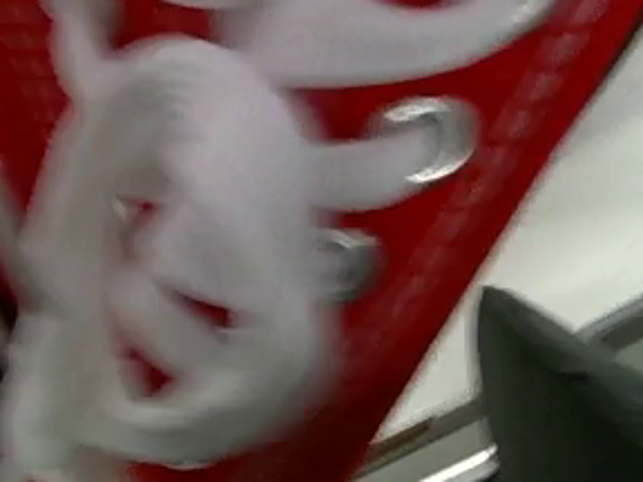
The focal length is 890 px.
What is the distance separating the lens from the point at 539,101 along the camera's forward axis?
4.09 inches

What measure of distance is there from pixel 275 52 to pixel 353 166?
1.7 centimetres

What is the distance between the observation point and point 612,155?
5.98 inches

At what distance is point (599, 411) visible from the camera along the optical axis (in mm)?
98

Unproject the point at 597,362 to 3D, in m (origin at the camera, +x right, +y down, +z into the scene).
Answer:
(0.033, 0.015, 0.110)

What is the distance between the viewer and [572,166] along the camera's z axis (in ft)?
0.503

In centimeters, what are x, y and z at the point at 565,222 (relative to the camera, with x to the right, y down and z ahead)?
(4.4, -0.4, 16.3)

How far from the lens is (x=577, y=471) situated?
0.106 metres

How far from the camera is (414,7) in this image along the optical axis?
9.7 centimetres

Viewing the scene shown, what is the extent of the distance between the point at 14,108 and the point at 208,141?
0.096 feet

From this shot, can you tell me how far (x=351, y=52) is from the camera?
9.7cm

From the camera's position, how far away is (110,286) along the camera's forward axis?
0.112 m

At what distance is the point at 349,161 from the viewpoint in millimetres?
104

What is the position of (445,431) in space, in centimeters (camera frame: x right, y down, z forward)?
(2.9, 4.4, 21.1)

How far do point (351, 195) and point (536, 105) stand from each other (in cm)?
2.4
